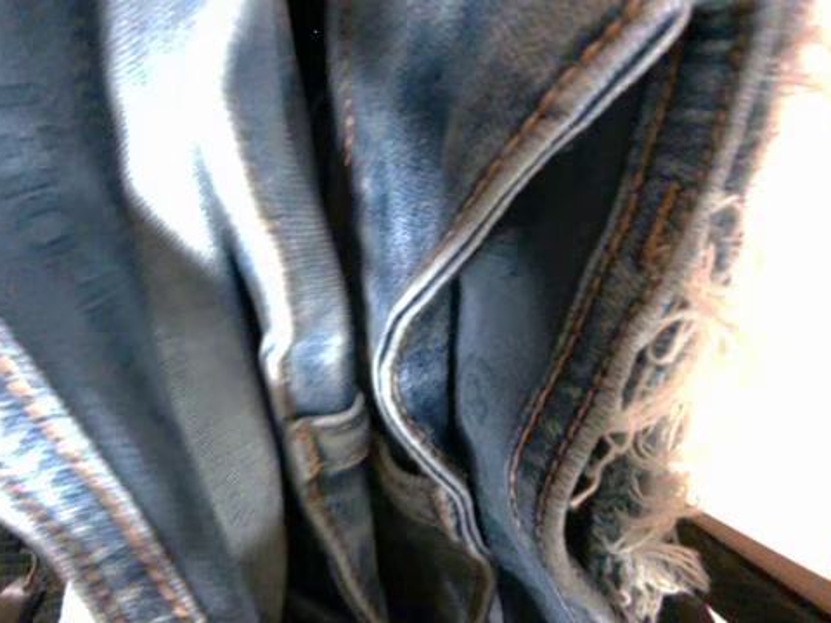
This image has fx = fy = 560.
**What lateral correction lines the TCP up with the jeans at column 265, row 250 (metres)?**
Lining my fingers up with the jeans at column 265, row 250 takes a sideways move of 0.013 metres left.

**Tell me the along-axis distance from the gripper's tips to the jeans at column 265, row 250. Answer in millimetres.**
The axial distance from the jaws to the jeans at column 265, row 250 is 16 millimetres.

